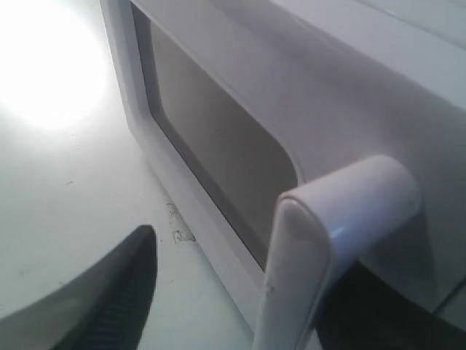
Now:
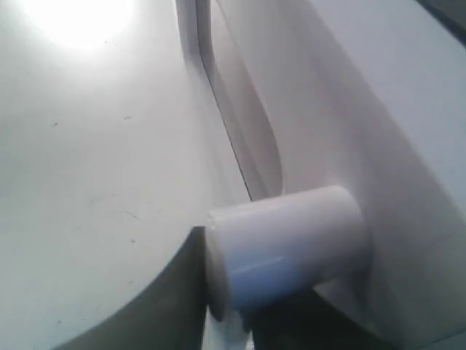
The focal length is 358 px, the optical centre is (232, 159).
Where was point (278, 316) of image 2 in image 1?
on the gripper
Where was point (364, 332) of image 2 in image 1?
on the gripper
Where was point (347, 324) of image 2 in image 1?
on the gripper
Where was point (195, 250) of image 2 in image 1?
on the gripper
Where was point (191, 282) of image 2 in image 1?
on the gripper
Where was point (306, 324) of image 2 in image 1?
on the gripper
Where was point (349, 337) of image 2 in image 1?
on the gripper
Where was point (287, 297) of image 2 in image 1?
on the gripper
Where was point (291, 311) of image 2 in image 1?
on the gripper
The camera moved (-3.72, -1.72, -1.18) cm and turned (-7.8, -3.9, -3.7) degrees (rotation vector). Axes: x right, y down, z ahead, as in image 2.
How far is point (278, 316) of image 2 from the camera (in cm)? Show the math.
In image 1: it moves with the camera, so can't triangulate
Estimated depth ≈ 7.2 cm
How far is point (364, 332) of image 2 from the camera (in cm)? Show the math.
In image 1: it moves with the camera, so can't triangulate
Estimated depth ≈ 6.6 cm
